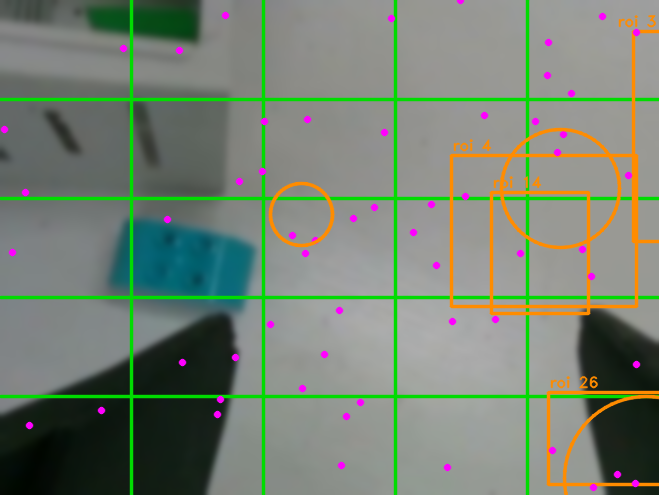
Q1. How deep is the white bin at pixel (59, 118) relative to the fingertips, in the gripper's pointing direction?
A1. ~113 millimetres

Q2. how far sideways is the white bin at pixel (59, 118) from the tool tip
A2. 133 millimetres left

